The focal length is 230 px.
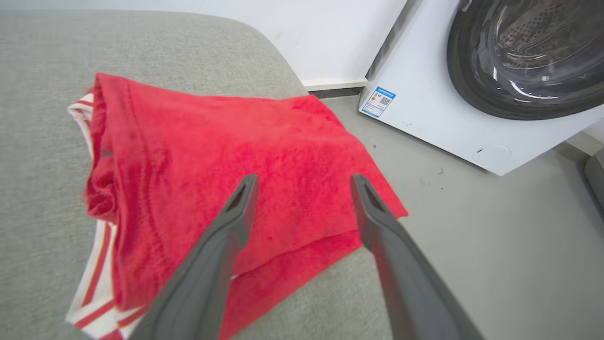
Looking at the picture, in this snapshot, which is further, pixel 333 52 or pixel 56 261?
pixel 333 52

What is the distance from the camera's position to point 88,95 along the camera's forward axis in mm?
161

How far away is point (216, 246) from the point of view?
70 mm

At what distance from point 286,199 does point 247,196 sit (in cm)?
7.5

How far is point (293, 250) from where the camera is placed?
15.3 cm

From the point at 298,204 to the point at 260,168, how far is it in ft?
0.122

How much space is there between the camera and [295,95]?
279 millimetres

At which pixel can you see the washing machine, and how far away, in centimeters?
[495, 85], 62.4 centimeters

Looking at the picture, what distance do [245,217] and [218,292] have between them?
0.085ft

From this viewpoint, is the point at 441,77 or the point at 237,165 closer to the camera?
the point at 237,165

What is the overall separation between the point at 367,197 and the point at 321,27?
0.651m

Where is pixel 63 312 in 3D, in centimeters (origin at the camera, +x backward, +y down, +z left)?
(-10.8, 7.3, 12.0)

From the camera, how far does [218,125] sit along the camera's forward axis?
0.170 m

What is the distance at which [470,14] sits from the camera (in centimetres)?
55.2

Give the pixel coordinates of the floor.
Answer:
[472, 246]

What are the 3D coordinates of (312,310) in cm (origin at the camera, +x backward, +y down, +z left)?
(-14.6, 9.1, -0.8)

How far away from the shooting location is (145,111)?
0.490 feet

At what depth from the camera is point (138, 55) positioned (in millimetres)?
225
